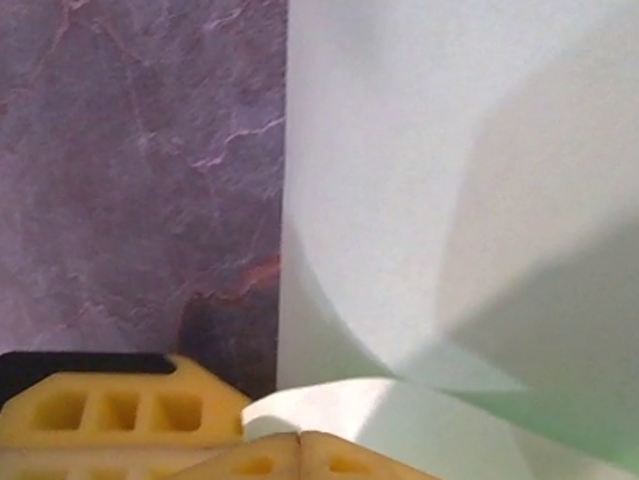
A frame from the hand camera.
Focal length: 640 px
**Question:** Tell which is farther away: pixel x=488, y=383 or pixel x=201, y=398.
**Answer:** Pixel x=201, y=398 sits farther back.

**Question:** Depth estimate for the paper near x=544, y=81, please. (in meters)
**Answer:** It's roughly 0.097 meters from the lens.

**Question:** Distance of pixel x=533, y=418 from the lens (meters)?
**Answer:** 0.106 meters from the camera.

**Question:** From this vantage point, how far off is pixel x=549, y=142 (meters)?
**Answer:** About 0.098 meters from the camera.

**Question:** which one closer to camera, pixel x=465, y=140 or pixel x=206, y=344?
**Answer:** That's pixel x=465, y=140.

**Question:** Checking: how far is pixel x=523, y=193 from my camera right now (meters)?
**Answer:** Depth: 0.102 meters.

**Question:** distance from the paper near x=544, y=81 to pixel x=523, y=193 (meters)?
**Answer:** Close to 0.017 meters.

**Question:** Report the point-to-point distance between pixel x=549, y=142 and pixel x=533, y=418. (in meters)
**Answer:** roughly 0.045 meters

